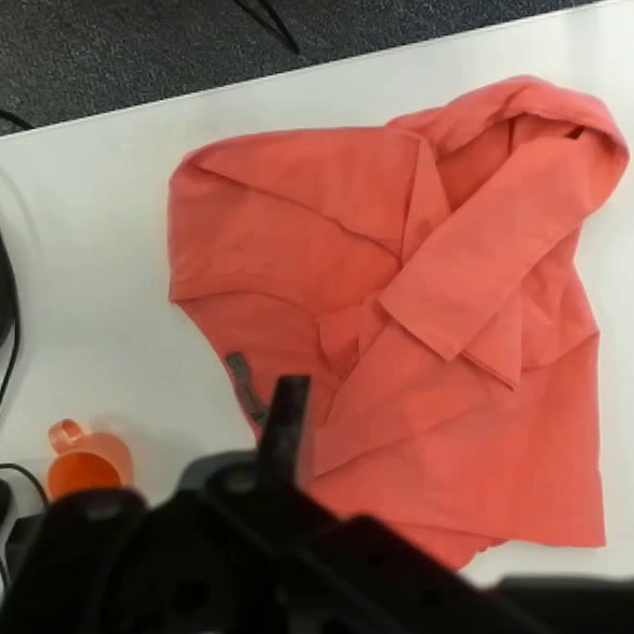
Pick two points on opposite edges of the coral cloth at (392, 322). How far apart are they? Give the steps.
Actual size ≈ 29.1 cm
Endpoints: (196, 322), (594, 322)
Size in pixels = 594 - 196 = 398 px
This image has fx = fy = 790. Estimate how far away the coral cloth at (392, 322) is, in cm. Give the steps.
Distance = focal length * actual size / size in pixels = 790 * 29.1 / 398 = 57.8 cm
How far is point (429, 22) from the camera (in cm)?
127.1
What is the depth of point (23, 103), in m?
1.305
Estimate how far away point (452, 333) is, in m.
0.526
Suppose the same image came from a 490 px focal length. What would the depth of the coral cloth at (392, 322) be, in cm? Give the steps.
Distance = focal length * actual size / size in pixels = 490 * 29.1 / 398 = 35.8 cm
